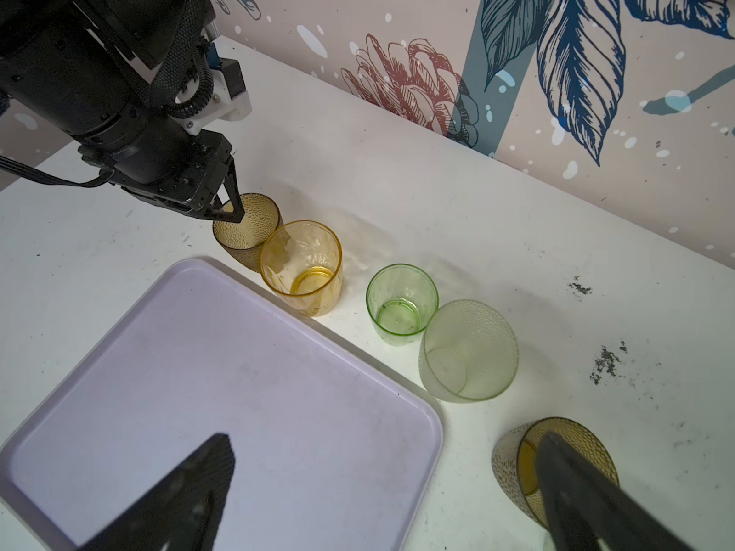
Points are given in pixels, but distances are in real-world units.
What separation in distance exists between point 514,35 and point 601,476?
465 mm

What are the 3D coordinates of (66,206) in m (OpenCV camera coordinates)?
(-0.427, -0.093, 0.467)

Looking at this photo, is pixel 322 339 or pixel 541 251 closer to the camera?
pixel 322 339

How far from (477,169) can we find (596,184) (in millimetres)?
174

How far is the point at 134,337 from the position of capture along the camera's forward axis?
0.382 metres

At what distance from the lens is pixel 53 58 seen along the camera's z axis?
17.8cm

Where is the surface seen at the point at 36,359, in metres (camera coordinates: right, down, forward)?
(-0.375, 0.089, 0.378)

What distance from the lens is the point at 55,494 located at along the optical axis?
320 mm

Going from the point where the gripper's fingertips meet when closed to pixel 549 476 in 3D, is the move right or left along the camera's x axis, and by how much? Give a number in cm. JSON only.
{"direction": "right", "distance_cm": 4.7}

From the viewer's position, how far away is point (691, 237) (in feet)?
1.358

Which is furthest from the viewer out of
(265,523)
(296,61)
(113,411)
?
(296,61)

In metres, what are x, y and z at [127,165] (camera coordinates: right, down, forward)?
(-0.176, -0.076, 0.237)

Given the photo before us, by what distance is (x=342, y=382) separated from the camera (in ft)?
1.154

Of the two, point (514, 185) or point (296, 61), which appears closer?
point (514, 185)

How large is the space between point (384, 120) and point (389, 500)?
50.4cm

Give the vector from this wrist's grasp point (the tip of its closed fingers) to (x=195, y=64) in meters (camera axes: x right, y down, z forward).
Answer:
(-0.126, -0.189, 0.130)

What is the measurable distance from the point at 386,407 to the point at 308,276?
180 mm

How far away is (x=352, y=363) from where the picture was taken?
36.0 cm

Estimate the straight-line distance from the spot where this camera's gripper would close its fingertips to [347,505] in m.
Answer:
0.265

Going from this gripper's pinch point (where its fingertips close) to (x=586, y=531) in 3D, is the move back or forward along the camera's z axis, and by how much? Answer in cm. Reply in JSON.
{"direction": "back", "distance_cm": 2.3}

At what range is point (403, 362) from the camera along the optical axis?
1.186 feet

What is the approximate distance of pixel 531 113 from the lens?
0.425m

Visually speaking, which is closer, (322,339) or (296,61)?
(322,339)

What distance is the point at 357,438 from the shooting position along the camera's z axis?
328 millimetres

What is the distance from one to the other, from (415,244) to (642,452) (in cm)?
33.1

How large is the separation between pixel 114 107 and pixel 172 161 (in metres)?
0.049

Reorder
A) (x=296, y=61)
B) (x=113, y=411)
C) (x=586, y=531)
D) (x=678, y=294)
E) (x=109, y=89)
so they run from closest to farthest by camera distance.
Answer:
1. (x=586, y=531)
2. (x=109, y=89)
3. (x=113, y=411)
4. (x=678, y=294)
5. (x=296, y=61)
